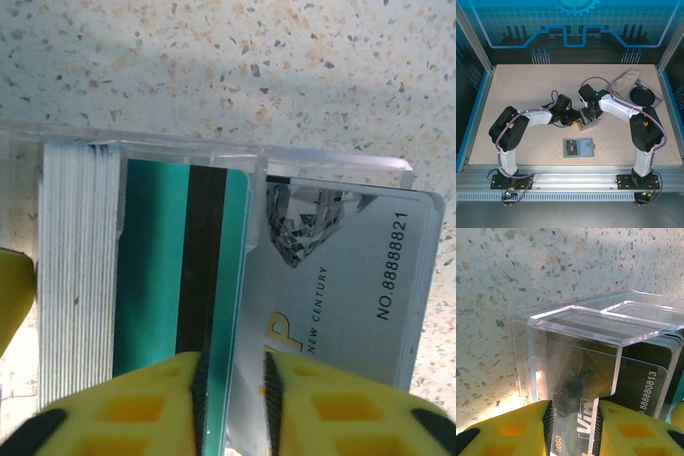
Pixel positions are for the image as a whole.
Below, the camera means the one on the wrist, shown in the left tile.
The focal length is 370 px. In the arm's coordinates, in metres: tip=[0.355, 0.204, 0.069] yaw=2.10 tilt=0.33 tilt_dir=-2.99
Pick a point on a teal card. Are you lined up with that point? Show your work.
Teal card: pixel (164, 275)
Going straight down, the gripper lands at: (235, 369)
Error right in the picture: about -0.018 m
Error up in the picture: about 0.023 m
Picture right, in the arm's axes = (cos(yaw), sin(yaw)) = (cos(2.10), sin(2.10)) = (-0.505, 0.863)
Picture up, in the arm's axes = (-sin(yaw), cos(yaw)) = (-0.863, -0.505)
Move = error right * picture right + error up * picture up = -0.018 * (-0.505, 0.863) + 0.023 * (-0.863, -0.505) = (-0.011, -0.027) m
Target = tip + move = (0.355, 0.204) + (-0.011, -0.027) = (0.344, 0.177) m
Distance to move = sqrt((-0.011)^2 + (-0.027)^2) = 0.029 m
Lined up (within 0.02 m)? 0.029 >= 0.02, so no
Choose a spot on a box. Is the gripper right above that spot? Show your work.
Box: pixel (164, 143)
Going straight down, the gripper lands at: (235, 369)
Error right in the picture: about -0.019 m
Error up in the picture: about 0.060 m
Picture right, in the arm's axes = (cos(yaw), sin(yaw)) = (cos(2.10), sin(2.10)) = (-0.505, 0.863)
Picture up, in the arm's axes = (-sin(yaw), cos(yaw)) = (-0.863, -0.505)
Move = error right * picture right + error up * picture up = -0.019 * (-0.505, 0.863) + 0.060 * (-0.863, -0.505) = (-0.042, -0.047) m
Target = tip + move = (0.355, 0.204) + (-0.042, -0.047) = (0.313, 0.157) m
Distance to move = sqrt((-0.042)^2 + (-0.047)^2) = 0.063 m
Lined up (within 0.02 m)? 0.063 >= 0.02, so no
